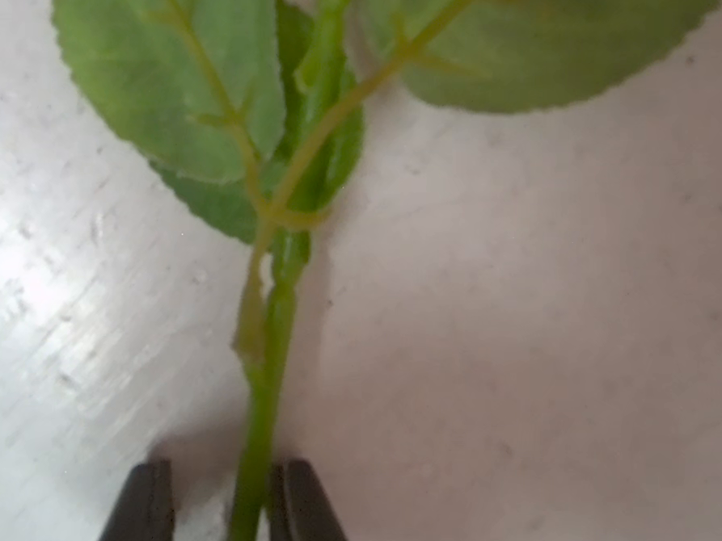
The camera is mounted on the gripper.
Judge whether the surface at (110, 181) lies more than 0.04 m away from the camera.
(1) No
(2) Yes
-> 2
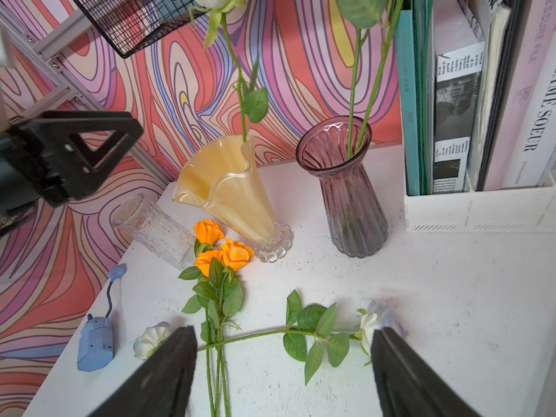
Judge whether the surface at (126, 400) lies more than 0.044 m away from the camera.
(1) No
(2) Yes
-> 2
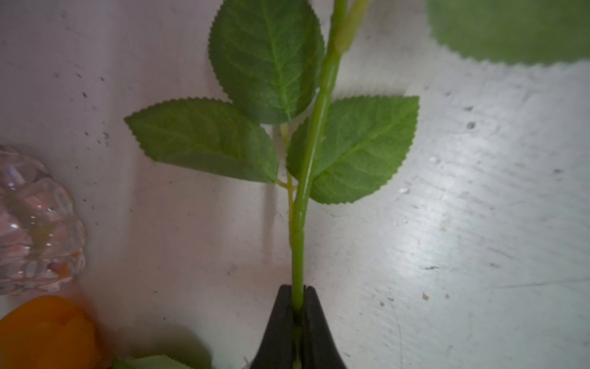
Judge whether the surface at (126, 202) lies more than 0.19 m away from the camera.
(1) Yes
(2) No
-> 2
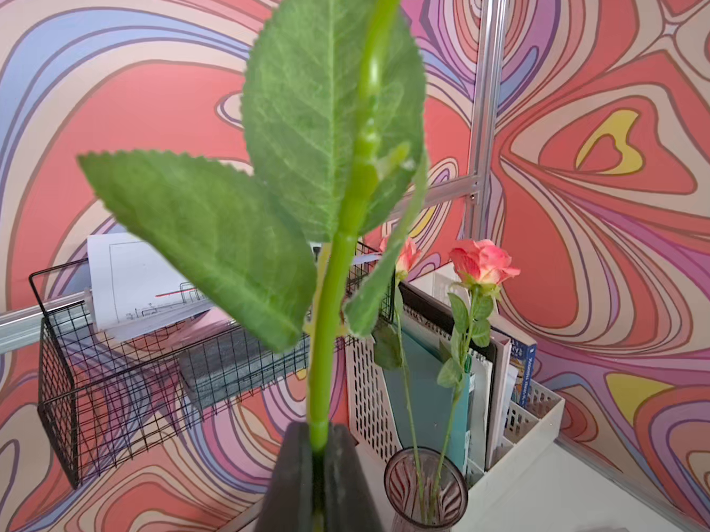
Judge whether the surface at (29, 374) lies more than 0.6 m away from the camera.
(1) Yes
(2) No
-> 2
